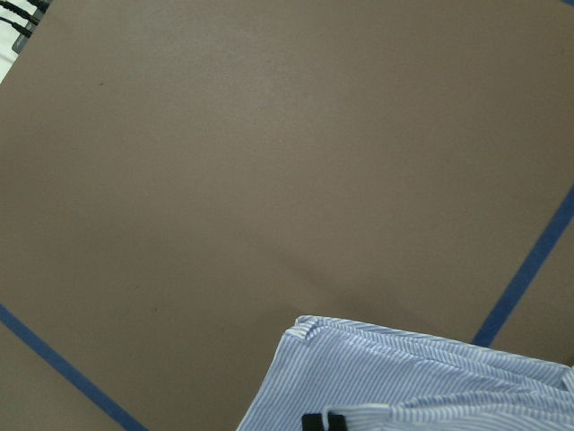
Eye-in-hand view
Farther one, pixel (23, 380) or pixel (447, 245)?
pixel (23, 380)
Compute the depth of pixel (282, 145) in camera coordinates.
about 28.6 centimetres
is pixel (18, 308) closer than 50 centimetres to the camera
yep
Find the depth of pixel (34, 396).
about 29.9 centimetres
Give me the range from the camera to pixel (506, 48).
about 26.9 centimetres
